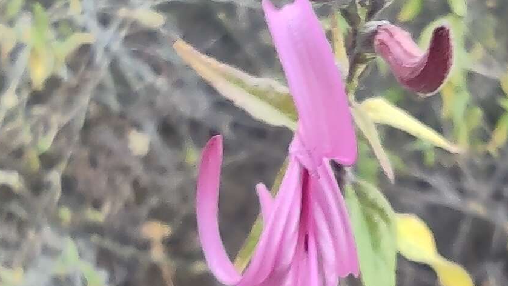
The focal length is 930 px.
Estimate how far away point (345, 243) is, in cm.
9.6
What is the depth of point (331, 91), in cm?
7.9
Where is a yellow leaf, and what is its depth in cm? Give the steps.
Pixel: (404, 123)
Endpoints: (362, 102), (460, 151)
Size in pixels = √((460 − 362)² + (151 − 102)²) = 110 px
Physical size ≈ 1.2 cm
Distance from the camera = focal length × physical size ÷ size in pixels = 930 × 1.2 ÷ 110 = 10.1 cm
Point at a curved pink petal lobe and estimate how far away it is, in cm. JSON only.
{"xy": [313, 82], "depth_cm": 7.8}
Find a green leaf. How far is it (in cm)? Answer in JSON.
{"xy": [375, 261], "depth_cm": 9.6}
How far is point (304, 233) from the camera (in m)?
0.10
